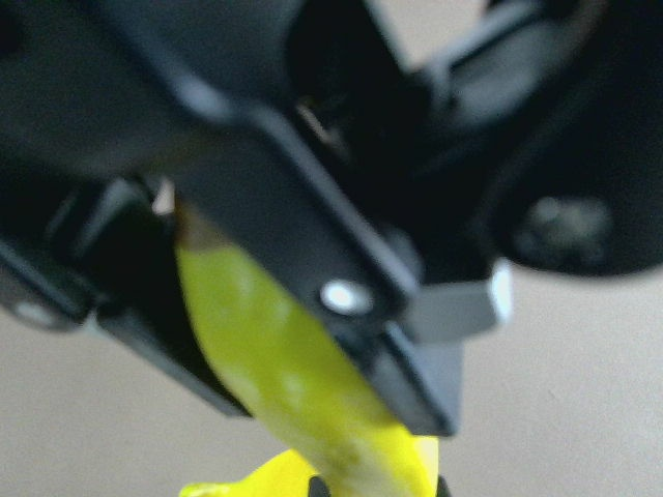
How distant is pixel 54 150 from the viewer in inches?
1.92

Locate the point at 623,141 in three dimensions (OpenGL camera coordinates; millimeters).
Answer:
(26, 10, -44)

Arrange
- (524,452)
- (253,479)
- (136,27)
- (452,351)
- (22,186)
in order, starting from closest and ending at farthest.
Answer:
(136,27) < (22,186) < (452,351) < (253,479) < (524,452)

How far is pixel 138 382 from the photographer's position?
1.079 ft

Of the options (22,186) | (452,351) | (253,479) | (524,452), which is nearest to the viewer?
(22,186)

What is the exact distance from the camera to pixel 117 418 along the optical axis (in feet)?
1.059

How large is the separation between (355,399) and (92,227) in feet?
0.193

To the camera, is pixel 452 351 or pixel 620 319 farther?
pixel 620 319

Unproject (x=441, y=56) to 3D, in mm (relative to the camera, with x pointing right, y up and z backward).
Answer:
(15, 26, -66)

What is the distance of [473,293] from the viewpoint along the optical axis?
6.3cm

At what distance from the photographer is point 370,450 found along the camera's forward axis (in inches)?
4.35

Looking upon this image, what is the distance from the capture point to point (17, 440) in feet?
1.050

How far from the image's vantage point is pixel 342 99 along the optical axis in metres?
0.070

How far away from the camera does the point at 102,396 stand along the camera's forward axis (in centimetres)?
32.7

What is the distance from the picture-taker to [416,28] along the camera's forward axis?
0.401 meters

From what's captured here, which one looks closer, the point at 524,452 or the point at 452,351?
the point at 452,351

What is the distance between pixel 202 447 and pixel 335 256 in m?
0.305

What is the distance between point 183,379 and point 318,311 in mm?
51

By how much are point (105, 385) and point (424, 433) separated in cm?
29.6

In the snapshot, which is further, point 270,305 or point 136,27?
point 270,305

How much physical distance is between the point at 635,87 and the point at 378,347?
0.159ft

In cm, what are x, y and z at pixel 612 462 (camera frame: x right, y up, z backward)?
(18.2, -14.0, -31.0)

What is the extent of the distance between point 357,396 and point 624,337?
0.308m
